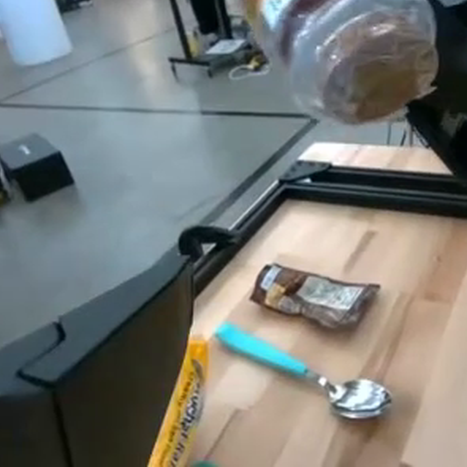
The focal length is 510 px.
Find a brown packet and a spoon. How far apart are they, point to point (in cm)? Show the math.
Brown packet: pixel (295, 292), depth ≈ 53.2 cm
Spoon: pixel (358, 398), depth ≈ 41.0 cm
Gap in the image plane ≈ 8.1 cm
Depth gap = 53.2 - 41.0 = 12.2 cm
Straight-line distance = √(gap in the image plane² + depth gap²) = √(8.1² + 12.2²) = 14.6 cm
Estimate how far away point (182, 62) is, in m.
4.582
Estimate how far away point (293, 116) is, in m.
3.226
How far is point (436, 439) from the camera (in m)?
0.385
